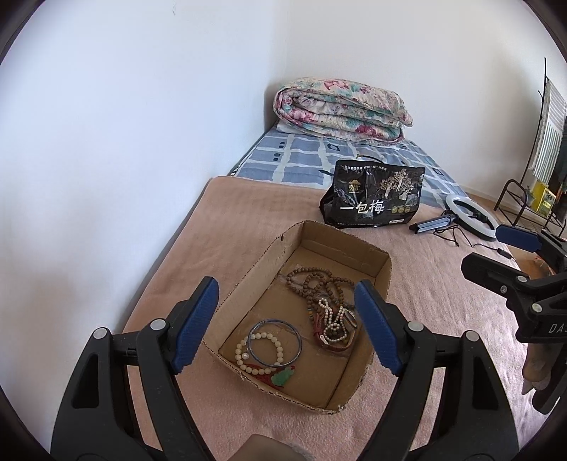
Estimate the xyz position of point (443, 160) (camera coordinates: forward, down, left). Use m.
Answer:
(1.447, -0.536, -1.366)

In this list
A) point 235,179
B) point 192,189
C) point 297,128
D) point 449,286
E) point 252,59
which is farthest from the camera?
point 297,128

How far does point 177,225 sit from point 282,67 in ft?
4.235

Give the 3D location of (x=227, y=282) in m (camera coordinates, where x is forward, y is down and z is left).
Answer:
(0.334, 0.094, 0.091)

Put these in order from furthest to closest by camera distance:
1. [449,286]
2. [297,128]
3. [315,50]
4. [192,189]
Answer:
1. [315,50]
2. [297,128]
3. [192,189]
4. [449,286]

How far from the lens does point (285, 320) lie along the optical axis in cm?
28.4

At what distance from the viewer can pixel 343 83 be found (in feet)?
2.975

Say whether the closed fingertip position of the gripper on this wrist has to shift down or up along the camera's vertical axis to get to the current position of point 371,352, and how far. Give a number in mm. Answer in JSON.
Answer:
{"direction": "down", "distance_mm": 107}

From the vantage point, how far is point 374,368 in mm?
229

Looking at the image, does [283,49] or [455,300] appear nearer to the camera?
[455,300]

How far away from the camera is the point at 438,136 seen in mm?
1345

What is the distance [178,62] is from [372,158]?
2.758 ft

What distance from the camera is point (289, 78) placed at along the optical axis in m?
1.282

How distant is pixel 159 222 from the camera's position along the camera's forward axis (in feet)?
1.187

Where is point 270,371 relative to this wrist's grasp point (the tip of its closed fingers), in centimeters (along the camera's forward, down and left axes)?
(8.8, 14.3, 1.6)

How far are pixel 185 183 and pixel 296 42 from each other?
136.6cm

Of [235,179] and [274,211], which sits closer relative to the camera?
[274,211]

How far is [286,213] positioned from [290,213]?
1.0 cm

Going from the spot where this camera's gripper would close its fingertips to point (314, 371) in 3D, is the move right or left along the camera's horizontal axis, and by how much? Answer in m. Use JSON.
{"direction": "right", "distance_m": 0.037}

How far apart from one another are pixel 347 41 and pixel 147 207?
1575 mm

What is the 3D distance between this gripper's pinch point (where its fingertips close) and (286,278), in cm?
21.2

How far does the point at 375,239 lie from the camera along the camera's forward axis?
442mm

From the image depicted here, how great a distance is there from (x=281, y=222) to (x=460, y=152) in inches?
73.97

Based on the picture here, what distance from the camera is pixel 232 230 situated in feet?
1.414

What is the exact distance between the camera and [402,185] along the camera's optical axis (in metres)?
0.434

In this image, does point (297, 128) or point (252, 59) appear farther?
point (297, 128)

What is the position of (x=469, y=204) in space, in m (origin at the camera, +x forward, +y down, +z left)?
(0.618, -0.075, -0.720)
